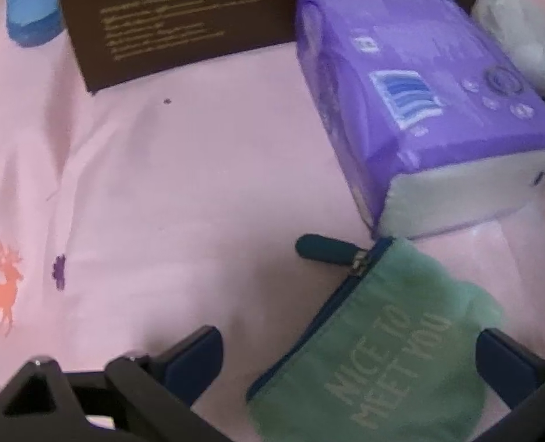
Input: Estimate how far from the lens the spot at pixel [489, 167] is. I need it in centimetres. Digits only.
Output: 17.0
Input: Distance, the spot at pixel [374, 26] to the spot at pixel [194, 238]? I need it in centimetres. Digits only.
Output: 14.3
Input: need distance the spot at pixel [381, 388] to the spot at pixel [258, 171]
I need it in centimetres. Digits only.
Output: 12.8
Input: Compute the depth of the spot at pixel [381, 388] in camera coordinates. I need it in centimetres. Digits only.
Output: 15.8
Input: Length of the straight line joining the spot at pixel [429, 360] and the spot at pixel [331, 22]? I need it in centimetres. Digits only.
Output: 17.5
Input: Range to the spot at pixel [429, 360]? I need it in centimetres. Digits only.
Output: 16.3
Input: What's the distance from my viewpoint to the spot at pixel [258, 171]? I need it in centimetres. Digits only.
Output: 23.1
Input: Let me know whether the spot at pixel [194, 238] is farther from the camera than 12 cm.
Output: Yes
